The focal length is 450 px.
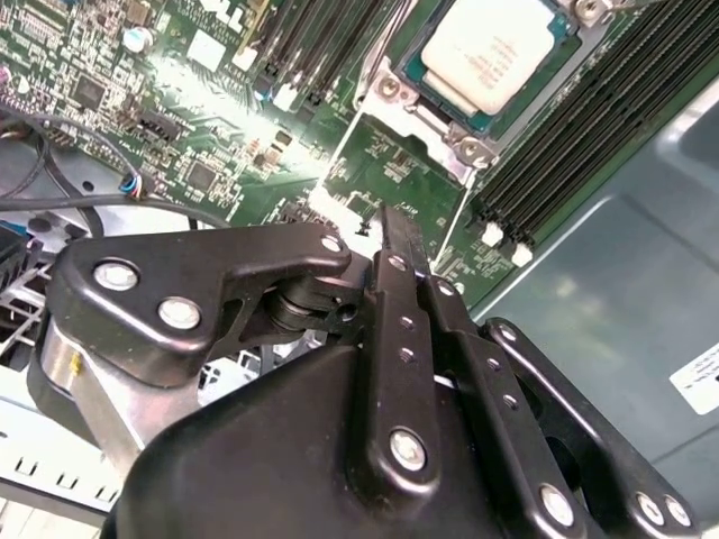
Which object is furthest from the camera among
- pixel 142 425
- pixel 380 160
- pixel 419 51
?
pixel 380 160

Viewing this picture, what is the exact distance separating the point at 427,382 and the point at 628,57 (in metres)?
0.185

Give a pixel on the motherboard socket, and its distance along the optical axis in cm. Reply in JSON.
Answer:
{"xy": [388, 90], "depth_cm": 18.9}

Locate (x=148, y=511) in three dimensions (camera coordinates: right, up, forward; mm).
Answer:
(-22, -26, 47)

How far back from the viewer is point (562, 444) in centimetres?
10.3

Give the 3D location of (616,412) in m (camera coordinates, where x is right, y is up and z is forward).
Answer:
(0.092, -0.052, 0.157)

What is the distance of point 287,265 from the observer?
0.327 feet

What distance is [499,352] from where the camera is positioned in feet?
0.334

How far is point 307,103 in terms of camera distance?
7.18 inches

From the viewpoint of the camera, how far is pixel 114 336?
0.214 ft

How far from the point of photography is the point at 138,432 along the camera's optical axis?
0.063 meters

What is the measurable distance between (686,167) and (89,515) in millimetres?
322

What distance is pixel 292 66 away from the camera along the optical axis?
185mm

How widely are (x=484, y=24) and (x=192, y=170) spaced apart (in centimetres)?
14.5

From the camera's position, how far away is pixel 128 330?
6.4cm

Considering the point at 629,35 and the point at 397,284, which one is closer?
the point at 397,284

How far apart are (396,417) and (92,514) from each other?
231 millimetres

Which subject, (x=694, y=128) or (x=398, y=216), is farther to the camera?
(x=694, y=128)
